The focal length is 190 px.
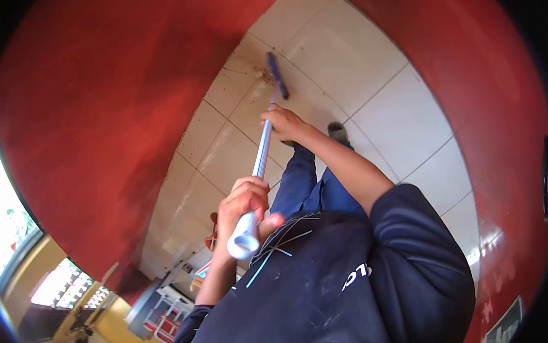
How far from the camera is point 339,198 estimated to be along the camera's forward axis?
50.1cm

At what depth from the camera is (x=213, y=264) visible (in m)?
0.274

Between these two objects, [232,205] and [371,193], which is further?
[371,193]

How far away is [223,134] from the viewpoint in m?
4.168

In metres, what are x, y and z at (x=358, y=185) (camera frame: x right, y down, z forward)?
(0.178, 0.027, 0.372)

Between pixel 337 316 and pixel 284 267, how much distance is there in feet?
0.423

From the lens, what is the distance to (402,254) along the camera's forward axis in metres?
0.158

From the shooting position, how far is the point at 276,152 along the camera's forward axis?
4.260 feet

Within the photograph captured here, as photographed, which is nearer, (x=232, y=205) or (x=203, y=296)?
(x=232, y=205)

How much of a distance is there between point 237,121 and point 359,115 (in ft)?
2.726

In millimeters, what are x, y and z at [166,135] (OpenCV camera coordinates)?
(-812, -281, 1259)

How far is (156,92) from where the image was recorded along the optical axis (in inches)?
30.81

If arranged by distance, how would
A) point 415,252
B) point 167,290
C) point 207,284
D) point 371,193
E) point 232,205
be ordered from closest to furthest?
point 415,252 < point 232,205 < point 207,284 < point 371,193 < point 167,290

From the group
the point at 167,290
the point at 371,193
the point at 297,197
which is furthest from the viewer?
the point at 167,290

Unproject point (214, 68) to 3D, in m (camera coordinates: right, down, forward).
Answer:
(-0.401, -0.722, 1.135)

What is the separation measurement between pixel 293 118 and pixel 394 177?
1.063m

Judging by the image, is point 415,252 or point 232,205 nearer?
point 415,252

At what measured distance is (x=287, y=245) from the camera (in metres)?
0.297

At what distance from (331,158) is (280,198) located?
13.60 inches

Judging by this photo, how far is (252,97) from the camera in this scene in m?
1.224

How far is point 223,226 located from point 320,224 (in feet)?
0.555

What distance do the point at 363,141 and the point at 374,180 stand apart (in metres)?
0.845

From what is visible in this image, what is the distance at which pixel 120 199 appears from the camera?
3.501 feet
